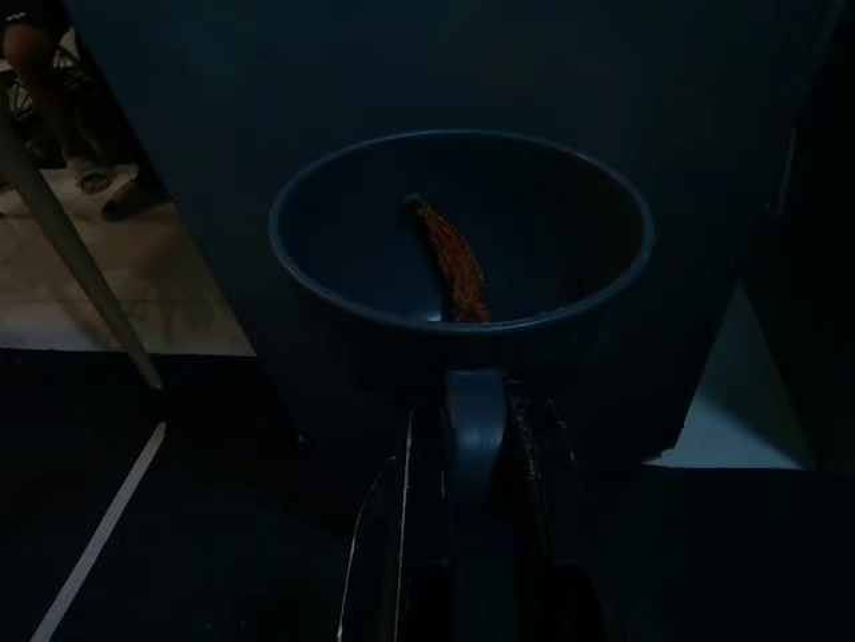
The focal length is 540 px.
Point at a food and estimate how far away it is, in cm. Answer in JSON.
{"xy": [458, 264], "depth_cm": 17.8}
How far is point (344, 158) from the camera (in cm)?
16.3
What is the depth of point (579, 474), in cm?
7.9
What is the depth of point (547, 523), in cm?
7.0
